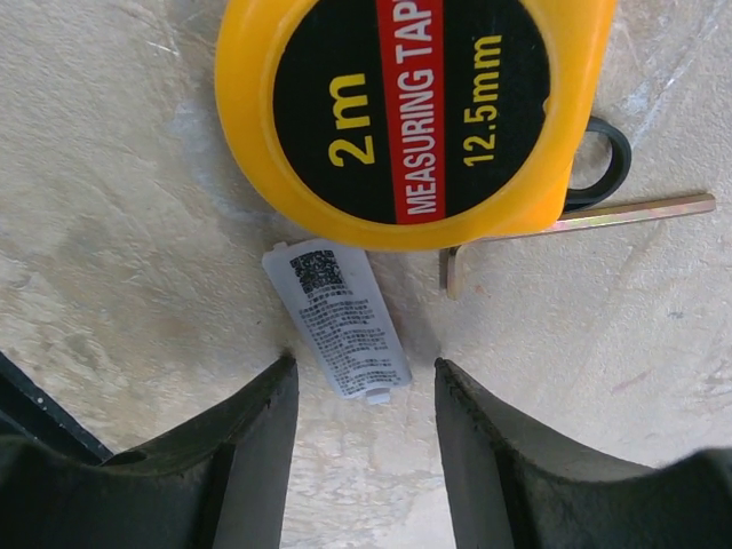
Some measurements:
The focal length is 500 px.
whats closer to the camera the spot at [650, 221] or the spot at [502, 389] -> Comparing the spot at [650, 221] and the spot at [502, 389], the smaller distance from the camera belongs to the spot at [650, 221].
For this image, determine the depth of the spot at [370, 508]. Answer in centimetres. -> From the look of it, the spot at [370, 508] is 23.9 cm from the camera.
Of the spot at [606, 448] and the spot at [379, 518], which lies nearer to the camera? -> Of the spot at [606, 448] and the spot at [379, 518], nearest the camera position is the spot at [606, 448].
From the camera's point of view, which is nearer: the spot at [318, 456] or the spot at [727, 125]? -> The spot at [318, 456] and the spot at [727, 125] differ in depth, and the closer of them is the spot at [727, 125].
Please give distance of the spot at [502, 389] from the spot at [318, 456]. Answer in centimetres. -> The spot at [318, 456] lies at a distance from the spot at [502, 389] of about 7.9 cm.
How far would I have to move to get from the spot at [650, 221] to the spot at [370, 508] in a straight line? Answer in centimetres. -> The vector from the spot at [650, 221] to the spot at [370, 508] has a length of 18.7 cm.
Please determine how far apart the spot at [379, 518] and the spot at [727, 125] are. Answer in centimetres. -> The distance from the spot at [379, 518] to the spot at [727, 125] is 22.6 cm.
